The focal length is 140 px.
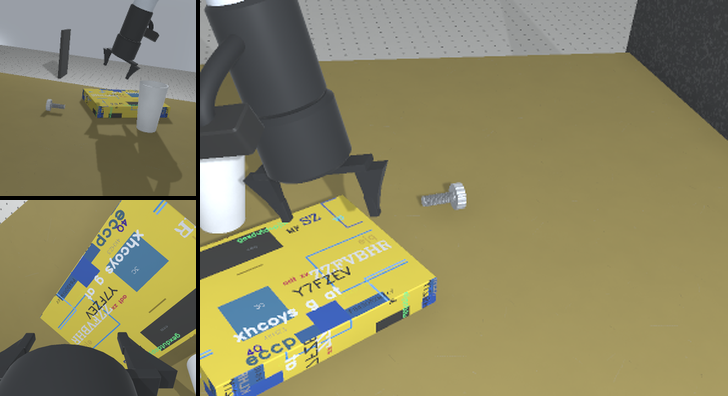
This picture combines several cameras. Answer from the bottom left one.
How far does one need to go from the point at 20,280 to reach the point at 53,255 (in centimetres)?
7.8

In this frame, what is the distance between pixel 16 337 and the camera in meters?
0.28

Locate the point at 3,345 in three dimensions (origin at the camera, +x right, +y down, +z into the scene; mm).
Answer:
(-206, 104, 294)

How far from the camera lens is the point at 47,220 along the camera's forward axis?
19.0 centimetres

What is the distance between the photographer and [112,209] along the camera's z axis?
0.17 m

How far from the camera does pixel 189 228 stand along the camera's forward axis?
0.14 metres

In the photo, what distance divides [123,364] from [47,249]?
0.641ft

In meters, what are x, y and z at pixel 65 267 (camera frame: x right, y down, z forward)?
(-0.048, -0.045, 0.205)

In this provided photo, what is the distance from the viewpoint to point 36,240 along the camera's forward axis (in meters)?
0.20

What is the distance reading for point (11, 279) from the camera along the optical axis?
234 mm

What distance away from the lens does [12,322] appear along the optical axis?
0.872 feet

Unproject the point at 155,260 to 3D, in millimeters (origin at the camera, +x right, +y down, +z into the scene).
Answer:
(59, -38, 150)

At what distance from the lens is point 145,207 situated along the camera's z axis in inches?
5.39

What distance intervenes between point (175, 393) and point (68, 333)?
7.65 inches

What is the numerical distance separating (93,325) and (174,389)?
16.8 cm

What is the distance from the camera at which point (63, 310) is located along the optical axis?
0.637ft
